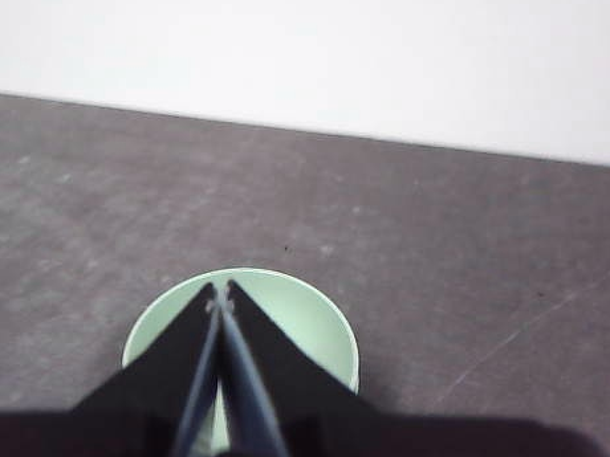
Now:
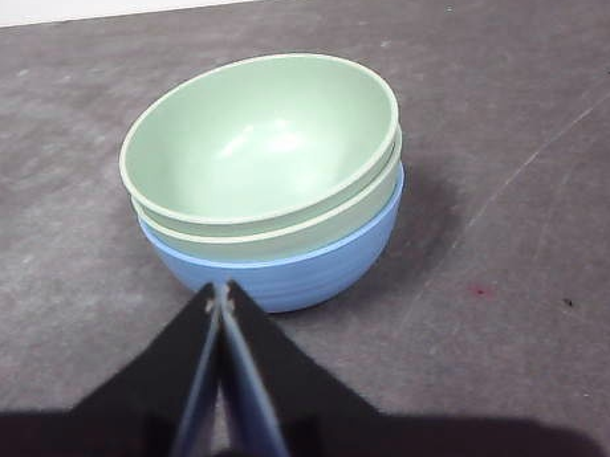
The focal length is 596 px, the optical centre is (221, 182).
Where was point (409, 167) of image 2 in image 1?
[361, 364]
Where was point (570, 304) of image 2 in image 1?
out of view
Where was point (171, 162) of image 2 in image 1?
hidden
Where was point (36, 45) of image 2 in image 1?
[39, 127]
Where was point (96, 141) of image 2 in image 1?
[88, 265]
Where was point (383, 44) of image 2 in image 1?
[355, 209]
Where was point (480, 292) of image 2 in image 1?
out of view
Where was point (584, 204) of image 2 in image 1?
hidden
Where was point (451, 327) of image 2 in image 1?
out of view
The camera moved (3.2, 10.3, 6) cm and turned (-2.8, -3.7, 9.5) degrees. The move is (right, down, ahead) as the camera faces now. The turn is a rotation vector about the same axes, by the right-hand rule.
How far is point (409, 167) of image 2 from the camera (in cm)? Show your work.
In image 1: (361, 364)
Lens distortion: small
Corrected for the turn = (361, 364) rotated by (2.8, 3.7, -9.5) degrees = (426, 307)
Parallax in y = 307 - 167 = 140 px
Pixels from centre = 307 - 182 = 125 px
Depth = (focal length · move down - pixels from centre · move ahead) / parallax = (596 · 10.3 - 125 · 6) / 140 = (6138.8 - 750) / 140 = 5388.8 / 140 = 38.5 cm
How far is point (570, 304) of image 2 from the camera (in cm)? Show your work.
In image 1: out of view, so can't triangulate
Estimated depth ≈ 27.2 cm
